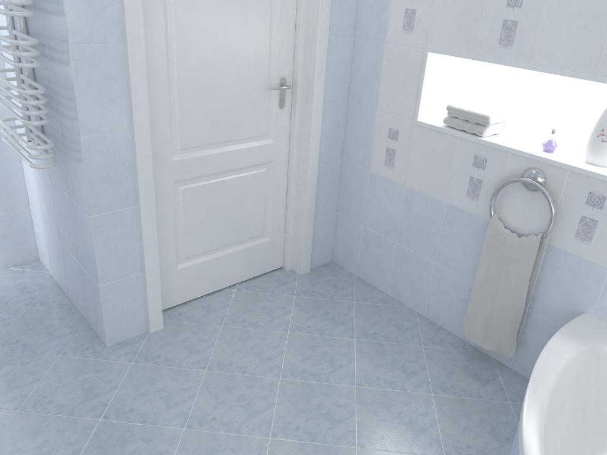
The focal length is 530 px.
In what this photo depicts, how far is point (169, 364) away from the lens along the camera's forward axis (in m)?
2.36

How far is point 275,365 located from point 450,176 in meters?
1.20

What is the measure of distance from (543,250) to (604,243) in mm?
243

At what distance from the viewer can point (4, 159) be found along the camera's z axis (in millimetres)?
2775

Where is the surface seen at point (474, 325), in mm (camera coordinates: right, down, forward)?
(799, 458, 2456)

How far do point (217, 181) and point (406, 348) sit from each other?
49.1 inches

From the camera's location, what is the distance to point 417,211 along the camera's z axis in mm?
2677

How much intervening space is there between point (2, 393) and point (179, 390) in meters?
0.71

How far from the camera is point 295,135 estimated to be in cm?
280

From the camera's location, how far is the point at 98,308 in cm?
239

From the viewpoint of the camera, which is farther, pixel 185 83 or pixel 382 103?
pixel 382 103

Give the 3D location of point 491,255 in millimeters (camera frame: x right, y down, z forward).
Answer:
(832, 122, 2330)

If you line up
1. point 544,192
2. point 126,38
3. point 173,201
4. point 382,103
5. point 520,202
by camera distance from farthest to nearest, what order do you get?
1. point 382,103
2. point 173,201
3. point 520,202
4. point 544,192
5. point 126,38

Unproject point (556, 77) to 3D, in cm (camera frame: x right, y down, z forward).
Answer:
(105, -62, 219)

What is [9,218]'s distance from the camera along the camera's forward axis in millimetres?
2900

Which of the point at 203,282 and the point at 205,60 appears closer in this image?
the point at 205,60

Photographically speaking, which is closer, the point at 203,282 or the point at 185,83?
the point at 185,83

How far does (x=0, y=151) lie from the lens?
108 inches

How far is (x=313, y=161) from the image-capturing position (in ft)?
9.31

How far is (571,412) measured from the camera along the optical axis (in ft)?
6.21

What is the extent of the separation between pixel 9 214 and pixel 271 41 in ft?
5.65

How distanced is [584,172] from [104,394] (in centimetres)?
210

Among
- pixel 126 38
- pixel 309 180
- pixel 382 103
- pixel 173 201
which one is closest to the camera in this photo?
pixel 126 38
